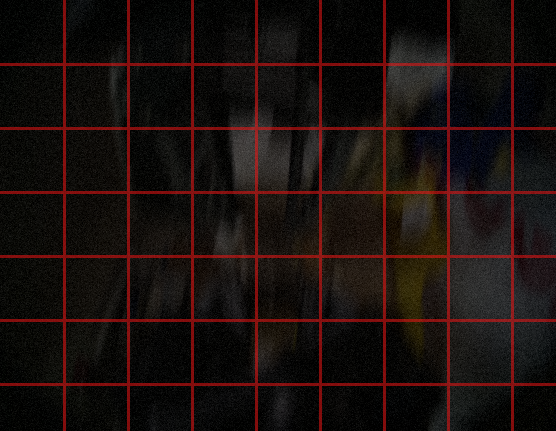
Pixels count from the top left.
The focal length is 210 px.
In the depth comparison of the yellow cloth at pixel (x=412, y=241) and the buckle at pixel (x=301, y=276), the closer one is the buckle.
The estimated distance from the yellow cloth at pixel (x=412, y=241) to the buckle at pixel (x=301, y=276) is 108 mm.
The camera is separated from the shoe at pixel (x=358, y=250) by 143 mm.
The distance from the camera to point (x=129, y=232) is 2816 mm.
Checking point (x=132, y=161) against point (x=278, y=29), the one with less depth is point (x=132, y=161).
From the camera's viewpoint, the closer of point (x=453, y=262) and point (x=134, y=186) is point (x=453, y=262).
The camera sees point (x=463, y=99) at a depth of 153 mm.
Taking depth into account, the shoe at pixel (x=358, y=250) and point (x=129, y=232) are 3446 mm apart.
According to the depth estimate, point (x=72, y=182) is 2186 mm from the camera.
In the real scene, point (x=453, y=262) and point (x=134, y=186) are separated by 1586 mm, point to point.
